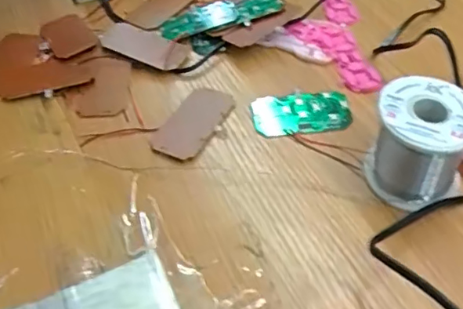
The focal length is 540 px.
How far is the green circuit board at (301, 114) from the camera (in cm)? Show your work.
Edge pixels: (252, 118), (350, 108)
Real span ~ 7.6 cm
Apparent span = sqrt((350 - 252)**2 + (118 - 108)**2) = 99 px
Depth = focal length * real span / apparent span = 540 * 7.6 / 99 = 41.5 cm
